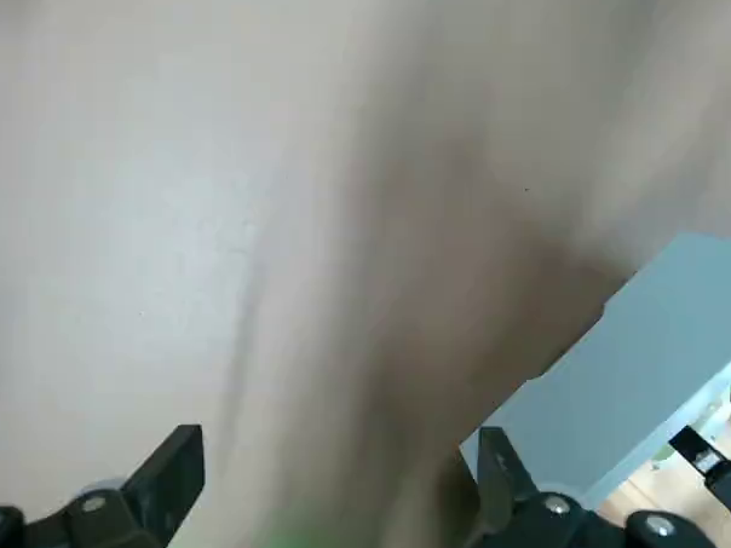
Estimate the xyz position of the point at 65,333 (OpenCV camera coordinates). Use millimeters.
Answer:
(-371, 74, 578)

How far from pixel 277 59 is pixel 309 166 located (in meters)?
0.121

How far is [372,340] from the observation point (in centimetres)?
62.9

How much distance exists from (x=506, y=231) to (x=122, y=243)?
0.476 meters

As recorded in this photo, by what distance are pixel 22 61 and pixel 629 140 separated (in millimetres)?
712

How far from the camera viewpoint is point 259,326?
60.5 centimetres

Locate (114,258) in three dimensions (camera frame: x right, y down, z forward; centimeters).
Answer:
(-30.1, -1.9, 56.2)

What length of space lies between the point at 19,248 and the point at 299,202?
1.082 feet

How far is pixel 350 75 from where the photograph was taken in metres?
0.542

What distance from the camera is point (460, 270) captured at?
2.028ft

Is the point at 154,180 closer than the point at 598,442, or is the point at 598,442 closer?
the point at 598,442

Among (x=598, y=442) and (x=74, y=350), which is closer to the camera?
(x=598, y=442)

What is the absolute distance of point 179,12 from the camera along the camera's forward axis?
50.6 cm

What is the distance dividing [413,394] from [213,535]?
0.361 meters

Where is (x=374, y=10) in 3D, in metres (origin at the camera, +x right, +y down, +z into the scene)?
(0.010, -0.295, 0.528)

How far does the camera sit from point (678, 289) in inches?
16.33

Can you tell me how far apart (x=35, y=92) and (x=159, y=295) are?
0.837ft

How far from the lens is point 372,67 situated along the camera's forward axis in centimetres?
54.2

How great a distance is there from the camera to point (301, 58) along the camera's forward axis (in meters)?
0.531

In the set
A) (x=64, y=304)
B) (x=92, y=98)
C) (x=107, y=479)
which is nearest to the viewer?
(x=92, y=98)

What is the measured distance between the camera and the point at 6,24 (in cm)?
49.1

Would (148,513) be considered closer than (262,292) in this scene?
Yes

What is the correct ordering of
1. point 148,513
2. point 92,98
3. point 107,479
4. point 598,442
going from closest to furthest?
point 148,513
point 598,442
point 92,98
point 107,479
